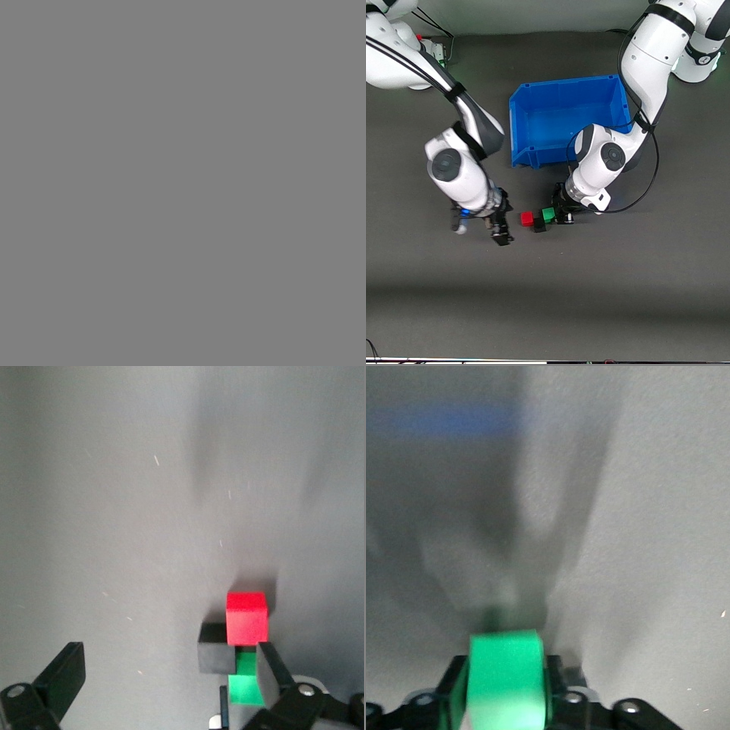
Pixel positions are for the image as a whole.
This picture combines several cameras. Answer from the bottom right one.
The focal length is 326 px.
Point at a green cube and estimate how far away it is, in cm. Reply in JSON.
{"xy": [505, 683], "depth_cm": 14.0}
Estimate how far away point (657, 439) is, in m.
0.120
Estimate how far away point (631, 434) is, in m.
0.118
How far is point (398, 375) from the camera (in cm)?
10.1
